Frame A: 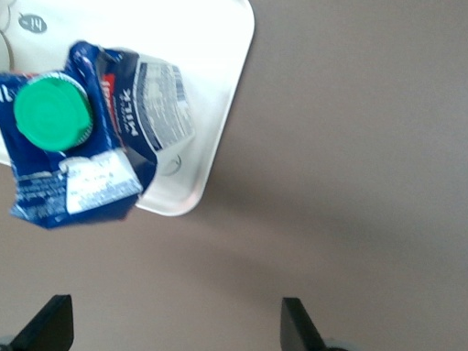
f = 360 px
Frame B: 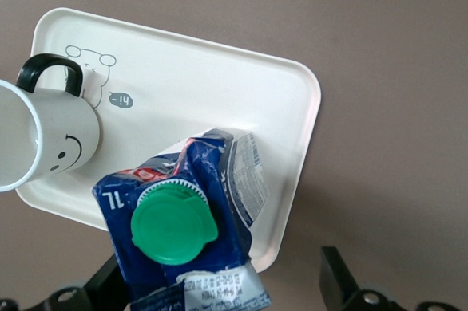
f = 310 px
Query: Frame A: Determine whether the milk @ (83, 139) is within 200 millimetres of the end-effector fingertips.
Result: Yep.
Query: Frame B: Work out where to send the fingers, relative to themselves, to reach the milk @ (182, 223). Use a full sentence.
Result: I can touch the milk @ (182, 223) with my fingertips by moving 13 millimetres to the left, 40 millimetres up and 58 millimetres back.
